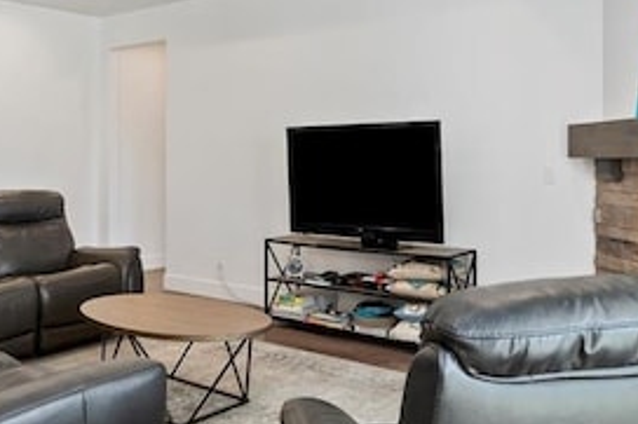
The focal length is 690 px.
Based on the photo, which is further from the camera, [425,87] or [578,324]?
[425,87]

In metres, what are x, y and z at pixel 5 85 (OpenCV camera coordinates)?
(-2.80, -1.14, 6.14)

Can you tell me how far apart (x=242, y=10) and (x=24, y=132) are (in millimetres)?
2364

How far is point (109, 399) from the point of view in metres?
1.82

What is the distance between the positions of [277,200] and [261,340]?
1292 mm

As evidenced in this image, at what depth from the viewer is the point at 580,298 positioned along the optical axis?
103 cm

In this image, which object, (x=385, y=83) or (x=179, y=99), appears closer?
(x=385, y=83)

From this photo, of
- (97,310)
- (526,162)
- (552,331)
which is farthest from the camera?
(526,162)

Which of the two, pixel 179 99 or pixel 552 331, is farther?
pixel 179 99

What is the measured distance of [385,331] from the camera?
178 inches

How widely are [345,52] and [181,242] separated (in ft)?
7.61

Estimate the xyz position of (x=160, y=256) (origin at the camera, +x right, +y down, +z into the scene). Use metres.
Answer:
(-1.66, 0.45, 7.36)

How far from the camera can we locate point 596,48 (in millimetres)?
3924

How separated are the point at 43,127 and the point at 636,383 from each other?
6.29 metres

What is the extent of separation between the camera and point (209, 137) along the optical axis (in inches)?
232

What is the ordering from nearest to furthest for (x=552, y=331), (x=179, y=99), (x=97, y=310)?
(x=552, y=331) → (x=97, y=310) → (x=179, y=99)

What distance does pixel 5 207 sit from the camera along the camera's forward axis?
4654 millimetres

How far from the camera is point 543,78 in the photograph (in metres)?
4.14

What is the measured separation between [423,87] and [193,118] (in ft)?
7.39

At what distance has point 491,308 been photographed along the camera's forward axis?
3.27ft

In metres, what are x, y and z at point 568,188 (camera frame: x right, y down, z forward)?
(1.47, -0.15, 4.09)

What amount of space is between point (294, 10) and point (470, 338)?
464cm

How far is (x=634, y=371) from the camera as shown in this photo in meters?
1.03
